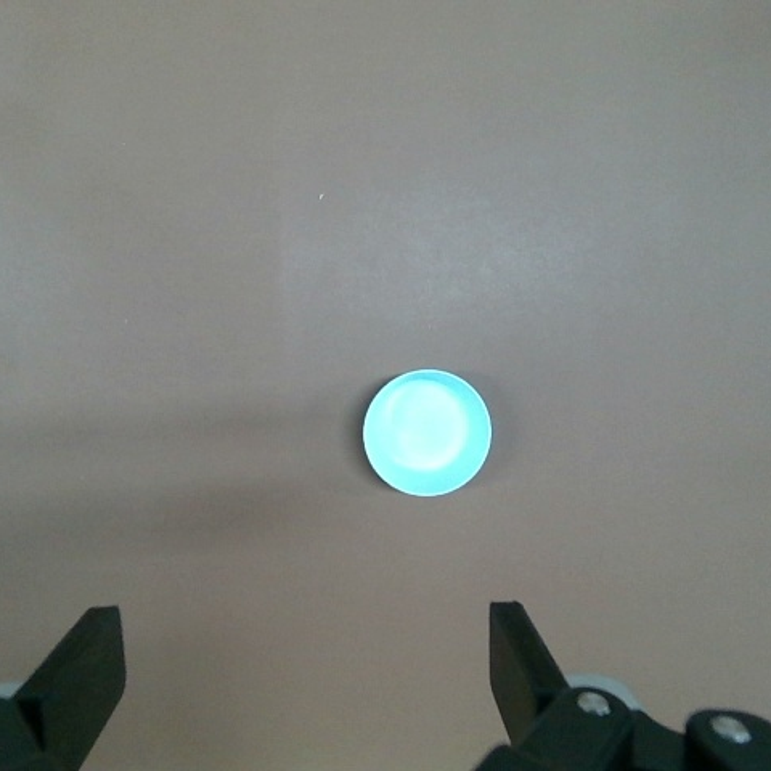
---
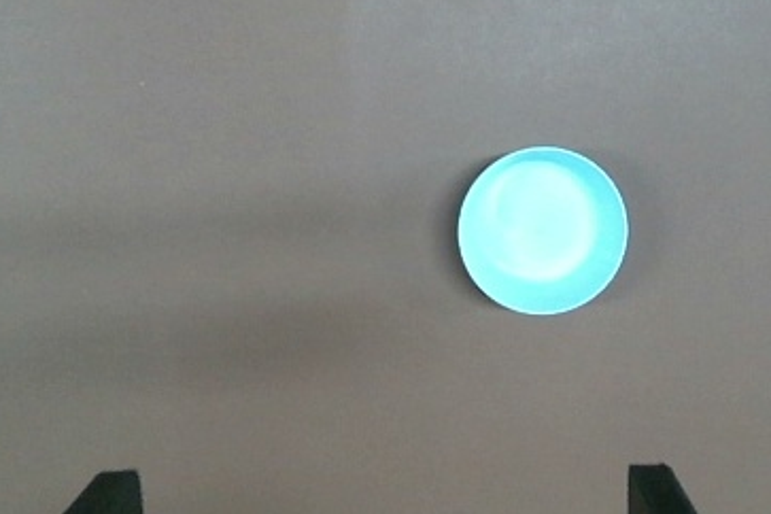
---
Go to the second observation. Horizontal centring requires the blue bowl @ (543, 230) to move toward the left.
